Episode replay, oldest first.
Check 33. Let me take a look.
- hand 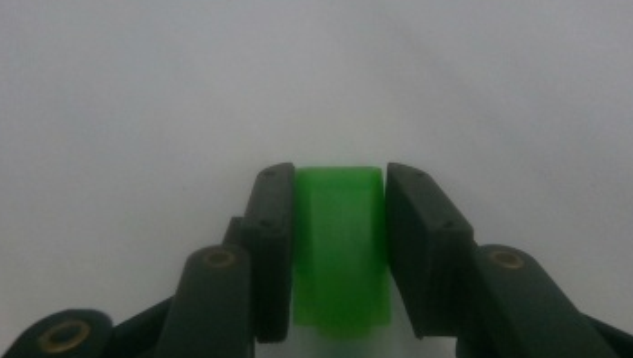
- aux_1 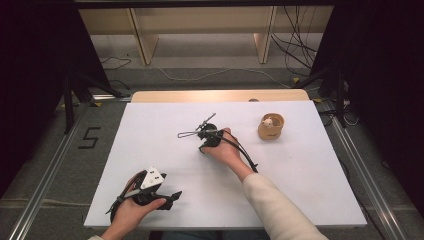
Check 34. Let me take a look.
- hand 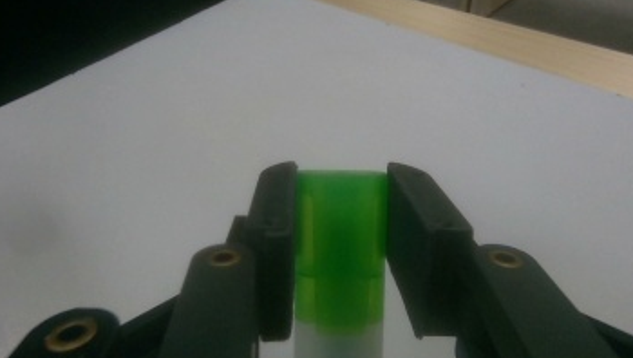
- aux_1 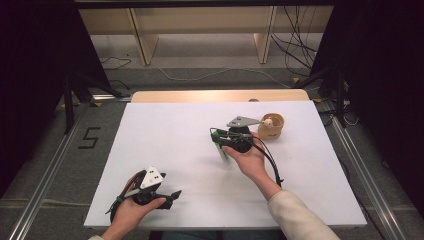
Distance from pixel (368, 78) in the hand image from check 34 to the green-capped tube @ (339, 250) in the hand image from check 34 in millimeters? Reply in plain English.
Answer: The straight-line distance between the green-capped tube @ (339, 250) in the hand image from check 34 and pixel (368, 78) in the hand image from check 34 is 253 mm.
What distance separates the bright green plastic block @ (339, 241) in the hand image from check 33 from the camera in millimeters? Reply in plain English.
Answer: Along the camera's viewing axis, the bright green plastic block @ (339, 241) in the hand image from check 33 is 89 mm out.
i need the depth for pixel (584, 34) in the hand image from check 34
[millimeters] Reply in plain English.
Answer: Pixel (584, 34) in the hand image from check 34 lies at roughly 1470 mm from the camera.
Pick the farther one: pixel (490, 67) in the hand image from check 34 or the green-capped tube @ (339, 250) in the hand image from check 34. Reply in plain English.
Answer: Comparing pixel (490, 67) in the hand image from check 34 with the green-capped tube @ (339, 250) in the hand image from check 34, the object at greater depth is pixel (490, 67) in the hand image from check 34.
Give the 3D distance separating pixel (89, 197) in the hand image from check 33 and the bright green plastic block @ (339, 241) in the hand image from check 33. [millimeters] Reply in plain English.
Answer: Straight-line distance, pixel (89, 197) in the hand image from check 33 to the bright green plastic block @ (339, 241) in the hand image from check 33: 79 mm.
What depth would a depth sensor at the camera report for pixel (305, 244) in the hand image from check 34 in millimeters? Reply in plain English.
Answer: The distance between the lens and pixel (305, 244) in the hand image from check 34 is 92 mm.
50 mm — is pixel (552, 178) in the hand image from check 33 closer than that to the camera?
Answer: nope
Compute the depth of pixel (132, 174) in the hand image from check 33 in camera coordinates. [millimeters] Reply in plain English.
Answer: The estimated depth of pixel (132, 174) in the hand image from check 33 from the camera is 118 mm.
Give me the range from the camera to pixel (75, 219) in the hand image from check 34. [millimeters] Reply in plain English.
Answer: In camera coordinates, pixel (75, 219) in the hand image from check 34 has a depth of 251 mm.
